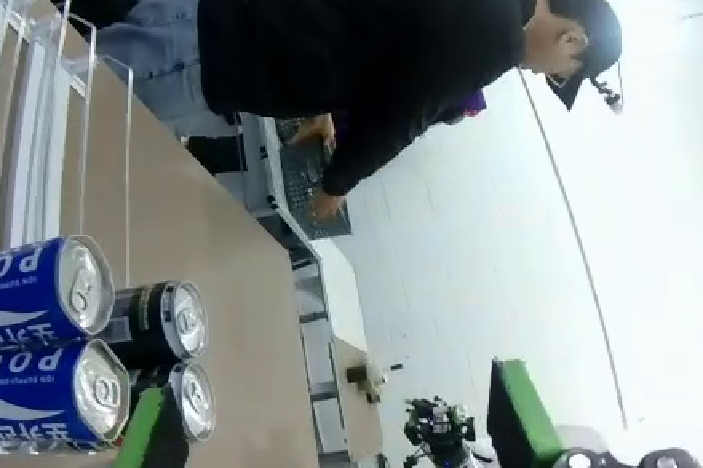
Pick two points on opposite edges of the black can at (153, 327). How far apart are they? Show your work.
Real size: about 5.1 cm
Edge pixels: (145, 287), (161, 364)
Size in the image = sqrt((161 - 145)^2 + (364 - 287)^2) = 79 px
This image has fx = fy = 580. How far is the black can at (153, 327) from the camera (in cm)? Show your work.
Distance = focal length * real size / size in the image = 580 * 5.1 / 79 = 37.4 cm
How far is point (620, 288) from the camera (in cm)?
410.7
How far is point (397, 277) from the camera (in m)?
4.858
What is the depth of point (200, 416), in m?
0.364
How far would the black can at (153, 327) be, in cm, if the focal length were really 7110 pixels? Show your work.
Distance = focal length * real size / size in the image = 7110 * 5.1 / 79 = 459.0 cm
